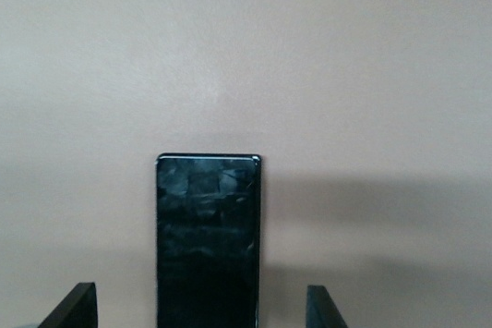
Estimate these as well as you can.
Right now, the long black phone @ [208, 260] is 0.08 metres from the gripper tips.
